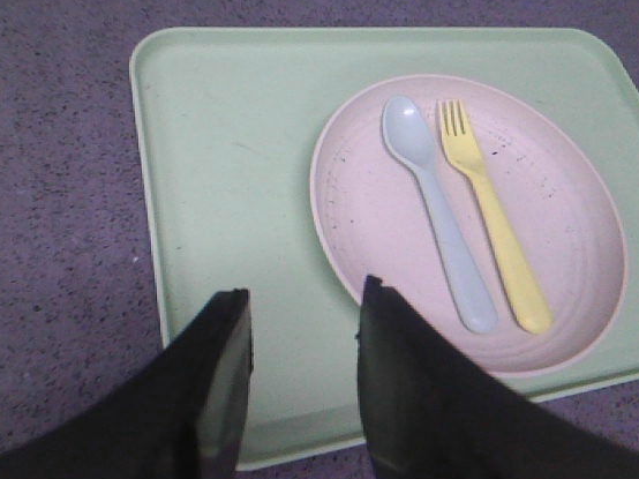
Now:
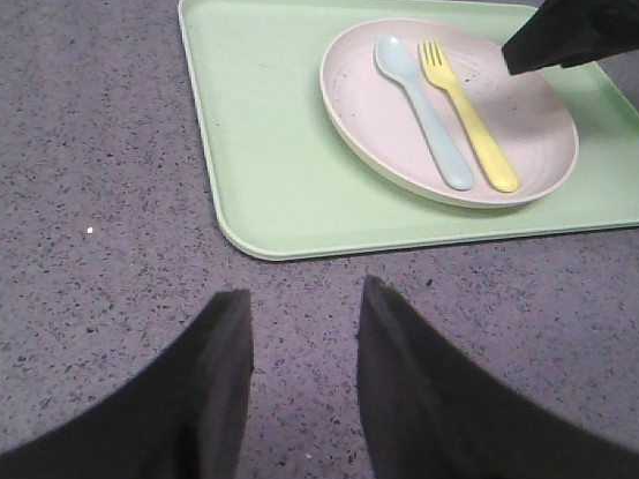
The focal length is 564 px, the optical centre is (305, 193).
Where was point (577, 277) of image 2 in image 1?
hidden
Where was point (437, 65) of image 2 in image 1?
[459, 134]
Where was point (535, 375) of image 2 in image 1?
out of view
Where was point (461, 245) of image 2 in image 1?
hidden
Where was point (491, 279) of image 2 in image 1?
hidden
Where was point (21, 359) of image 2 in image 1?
out of view
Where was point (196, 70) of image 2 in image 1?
[152, 162]
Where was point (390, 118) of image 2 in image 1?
[397, 222]
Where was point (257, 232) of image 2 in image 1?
hidden
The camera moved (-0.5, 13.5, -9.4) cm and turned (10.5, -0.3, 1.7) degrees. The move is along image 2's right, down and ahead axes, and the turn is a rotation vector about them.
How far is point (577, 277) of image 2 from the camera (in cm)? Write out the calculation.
Same point in image 1: hidden, so can't triangulate
Depth ≈ 37.7 cm
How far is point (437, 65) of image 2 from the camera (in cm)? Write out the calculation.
Same point in image 1: (459, 134)
Lens distortion: small
Corrected for the turn = (459, 134) rotated by (-10.5, 0.3, -1.7) degrees = (461, 233)
Parallax in y = 233 − 65 = 168 px
Pixels from centre = 233 − 193 = 40 px
Depth = (focal length × move down − pixels from centre × move ahead) ÷ parallax = (564 × 13.5 − 40 × (-9.4)) ÷ 168 = (7614 − (-376)) ÷ 168 = 7990 ÷ 168 = 47.6 cm
